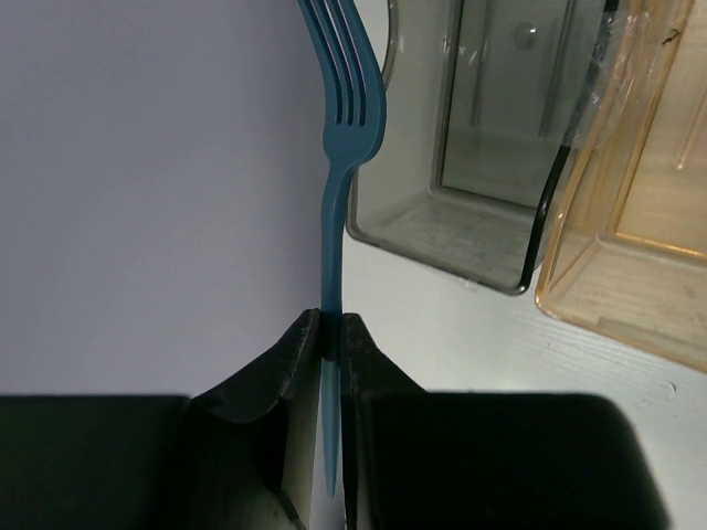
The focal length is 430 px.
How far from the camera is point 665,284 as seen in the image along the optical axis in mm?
156

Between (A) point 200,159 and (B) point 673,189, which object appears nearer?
(B) point 673,189

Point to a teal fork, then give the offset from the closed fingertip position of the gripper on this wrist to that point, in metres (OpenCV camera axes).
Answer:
[351, 110], offset (0.006, -0.062, -0.029)

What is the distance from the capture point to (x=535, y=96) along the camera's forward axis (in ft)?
0.59

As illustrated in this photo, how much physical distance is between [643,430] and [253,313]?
11.10 inches

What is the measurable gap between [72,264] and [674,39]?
26.0 cm

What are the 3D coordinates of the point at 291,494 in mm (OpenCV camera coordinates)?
(-13, 48, 93)

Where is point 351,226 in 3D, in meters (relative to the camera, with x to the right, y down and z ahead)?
(0.001, -0.019, 0.186)

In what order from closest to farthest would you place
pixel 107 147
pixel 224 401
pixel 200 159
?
pixel 224 401, pixel 107 147, pixel 200 159

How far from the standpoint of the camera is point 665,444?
199mm

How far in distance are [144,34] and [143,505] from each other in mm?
222

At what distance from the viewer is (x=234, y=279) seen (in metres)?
0.28

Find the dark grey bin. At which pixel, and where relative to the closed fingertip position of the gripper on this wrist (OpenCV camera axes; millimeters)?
(464, 232), offset (56, -34, 38)

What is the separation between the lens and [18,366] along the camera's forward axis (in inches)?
7.70

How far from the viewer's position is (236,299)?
28.5 cm

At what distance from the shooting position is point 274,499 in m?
0.07

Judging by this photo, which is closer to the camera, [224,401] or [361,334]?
[224,401]

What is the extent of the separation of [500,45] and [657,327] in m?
0.13

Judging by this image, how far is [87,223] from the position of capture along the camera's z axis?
202 millimetres
